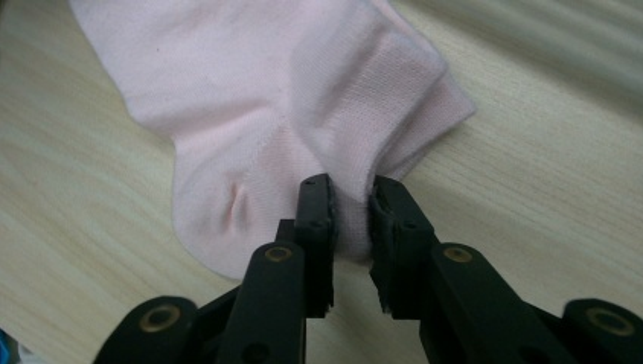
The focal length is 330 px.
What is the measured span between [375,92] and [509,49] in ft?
0.177

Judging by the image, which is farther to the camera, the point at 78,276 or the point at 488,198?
the point at 78,276

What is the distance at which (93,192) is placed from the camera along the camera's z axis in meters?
0.131

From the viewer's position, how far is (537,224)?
0.346 feet

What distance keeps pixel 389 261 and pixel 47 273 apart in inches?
5.57

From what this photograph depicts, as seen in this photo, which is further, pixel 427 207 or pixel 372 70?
pixel 427 207

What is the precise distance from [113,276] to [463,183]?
135 millimetres

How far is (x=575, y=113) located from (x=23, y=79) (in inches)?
8.18

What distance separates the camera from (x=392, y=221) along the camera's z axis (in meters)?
0.074

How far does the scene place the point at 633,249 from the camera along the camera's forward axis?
10.1 cm

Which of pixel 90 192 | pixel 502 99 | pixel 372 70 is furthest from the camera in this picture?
pixel 90 192

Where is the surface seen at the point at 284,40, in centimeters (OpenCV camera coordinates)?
(-1.1, -4.2, 9.9)

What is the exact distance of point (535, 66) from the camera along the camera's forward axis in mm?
106

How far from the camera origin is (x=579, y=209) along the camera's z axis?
10.3cm

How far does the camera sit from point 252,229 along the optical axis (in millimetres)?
100

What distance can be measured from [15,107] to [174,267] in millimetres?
97

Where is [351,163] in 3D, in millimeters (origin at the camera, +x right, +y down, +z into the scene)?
(8, -5, 89)

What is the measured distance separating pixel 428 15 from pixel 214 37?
7.1 centimetres

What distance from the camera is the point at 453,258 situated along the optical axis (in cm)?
6.8

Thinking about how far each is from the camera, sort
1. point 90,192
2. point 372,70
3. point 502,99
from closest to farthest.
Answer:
point 372,70 → point 502,99 → point 90,192

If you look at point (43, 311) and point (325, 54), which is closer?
point (325, 54)

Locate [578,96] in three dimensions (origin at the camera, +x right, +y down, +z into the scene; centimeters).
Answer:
(8.1, -2.7, 10.4)

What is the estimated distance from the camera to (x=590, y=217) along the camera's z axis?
10.3 centimetres
